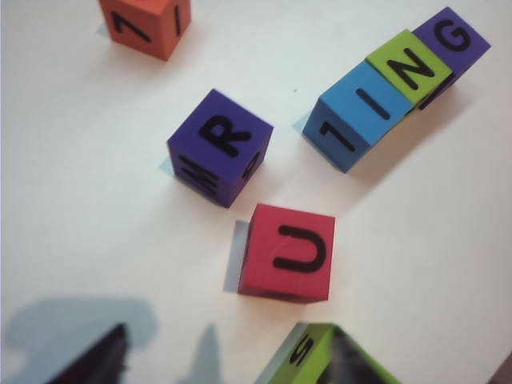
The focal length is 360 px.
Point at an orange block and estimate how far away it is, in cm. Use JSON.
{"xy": [146, 23], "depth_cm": 27.4}
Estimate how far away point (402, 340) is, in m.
0.258
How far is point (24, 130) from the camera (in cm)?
27.2
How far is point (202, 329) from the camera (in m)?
0.242
